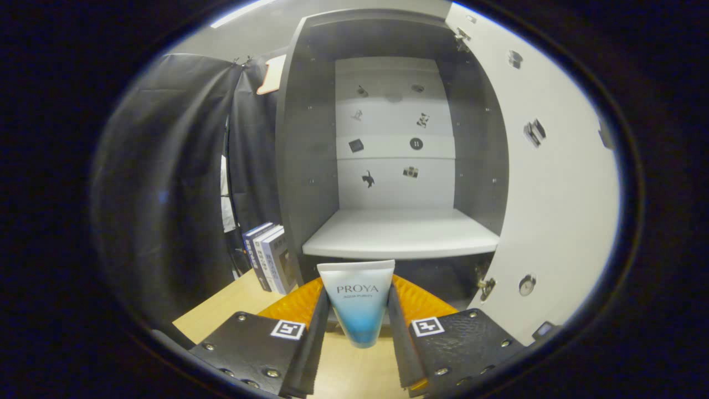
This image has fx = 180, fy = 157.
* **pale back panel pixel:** (395, 132)
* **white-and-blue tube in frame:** yes
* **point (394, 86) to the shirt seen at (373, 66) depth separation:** not in the image
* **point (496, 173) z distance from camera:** 0.252 m
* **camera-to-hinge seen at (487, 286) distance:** 0.228 m
